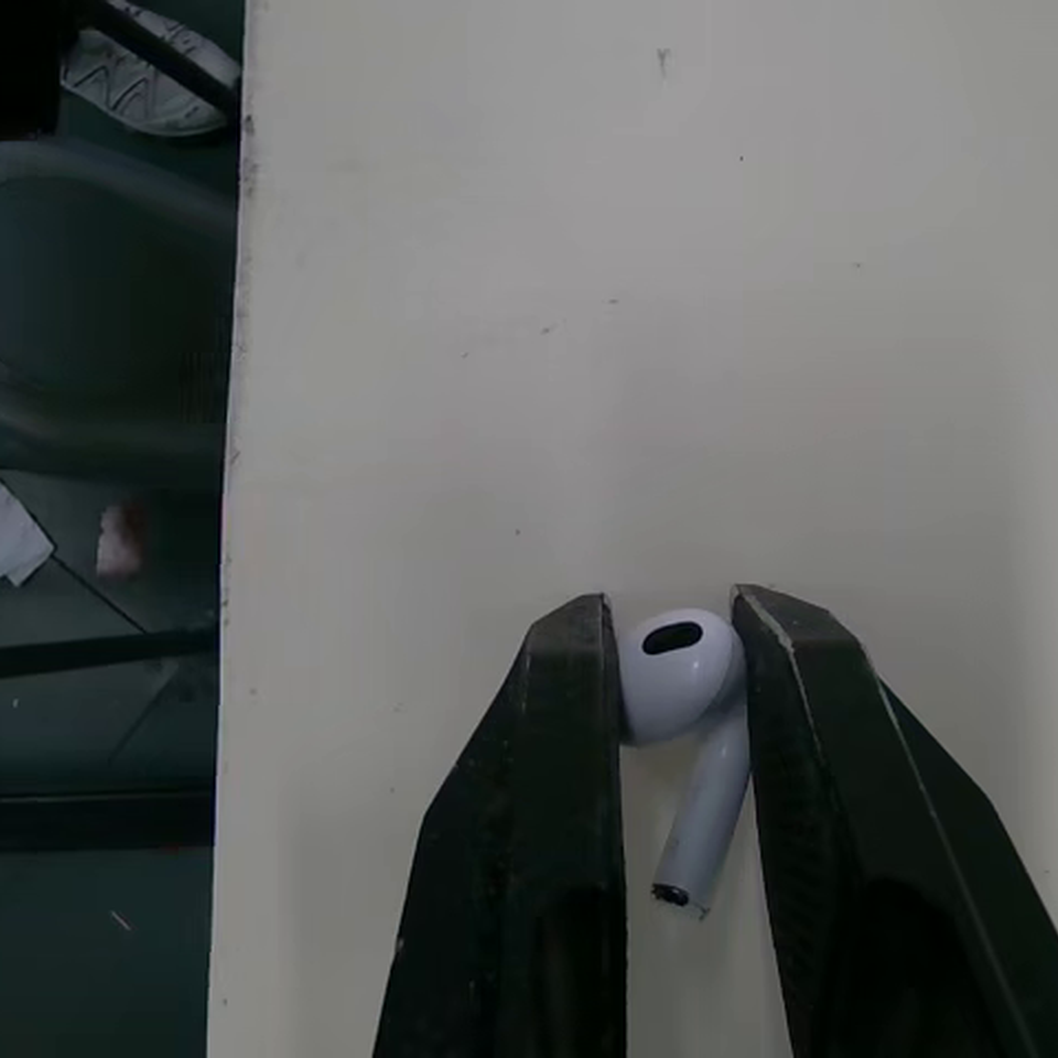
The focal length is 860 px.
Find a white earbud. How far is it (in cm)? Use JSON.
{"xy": [682, 660], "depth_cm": 8.8}
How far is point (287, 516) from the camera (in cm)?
10.8
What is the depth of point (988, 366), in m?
0.105
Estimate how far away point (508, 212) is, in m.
0.108
